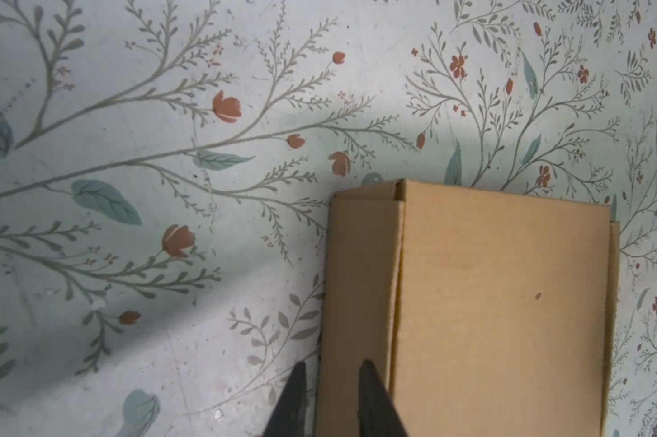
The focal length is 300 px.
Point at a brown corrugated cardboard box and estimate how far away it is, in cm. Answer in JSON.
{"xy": [472, 280], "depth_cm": 11.4}
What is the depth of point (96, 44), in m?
0.104
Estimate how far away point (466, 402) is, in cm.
11.4
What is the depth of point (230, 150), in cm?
12.5
